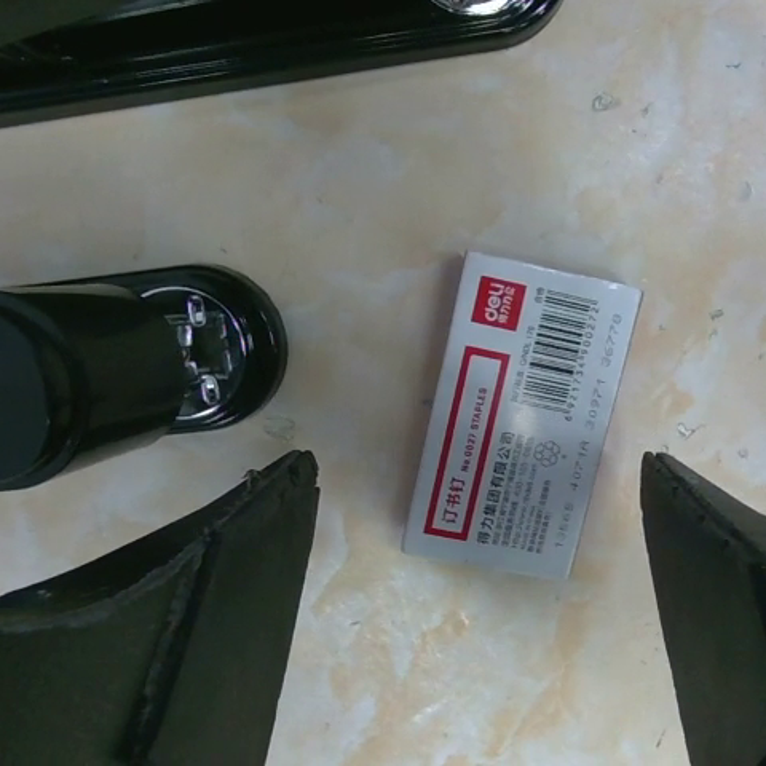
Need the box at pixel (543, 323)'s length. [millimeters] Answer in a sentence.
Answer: I make the box at pixel (543, 323) about 68 mm.
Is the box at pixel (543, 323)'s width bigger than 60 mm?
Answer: no
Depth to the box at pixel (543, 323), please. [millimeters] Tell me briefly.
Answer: Estimated at 147 mm.
